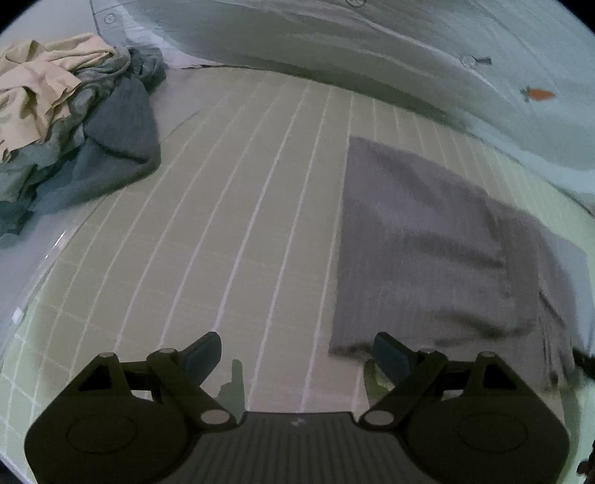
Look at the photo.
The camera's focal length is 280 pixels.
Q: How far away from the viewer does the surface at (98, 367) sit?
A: 7.1 centimetres
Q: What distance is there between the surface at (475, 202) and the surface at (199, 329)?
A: 31.6 centimetres
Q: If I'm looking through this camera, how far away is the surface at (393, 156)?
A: 29.5 centimetres
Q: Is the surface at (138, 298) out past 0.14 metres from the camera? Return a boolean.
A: True
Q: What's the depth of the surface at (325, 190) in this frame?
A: 28.0 centimetres
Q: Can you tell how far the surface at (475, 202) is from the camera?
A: 26.6 centimetres
